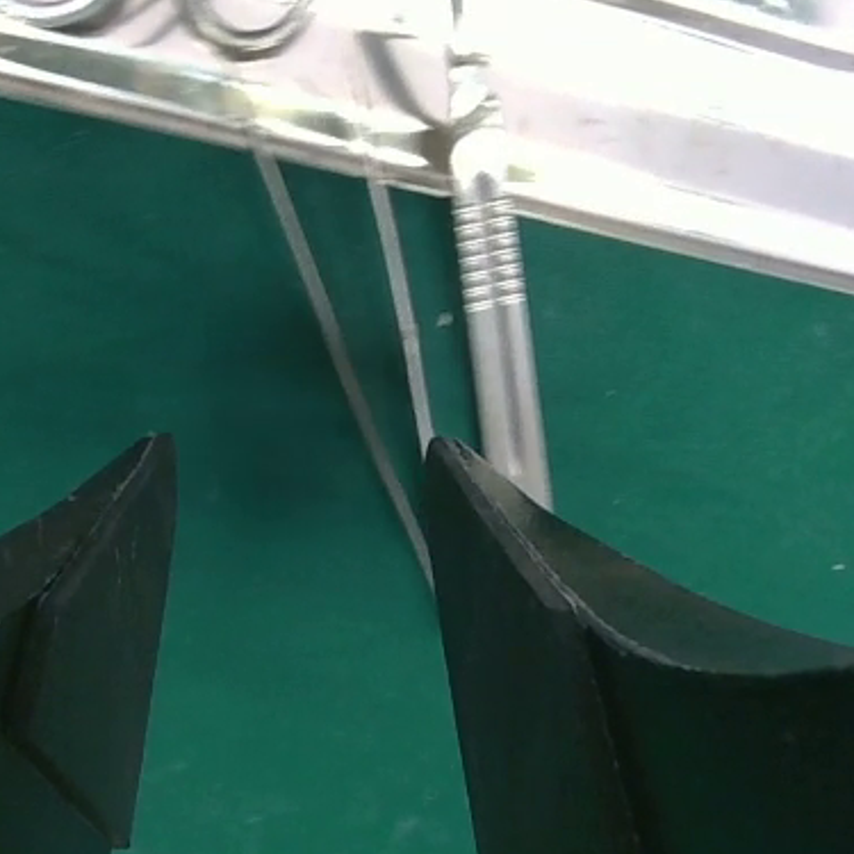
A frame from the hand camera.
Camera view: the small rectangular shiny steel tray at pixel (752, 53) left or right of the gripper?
right
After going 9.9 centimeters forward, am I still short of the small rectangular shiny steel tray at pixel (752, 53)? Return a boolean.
false
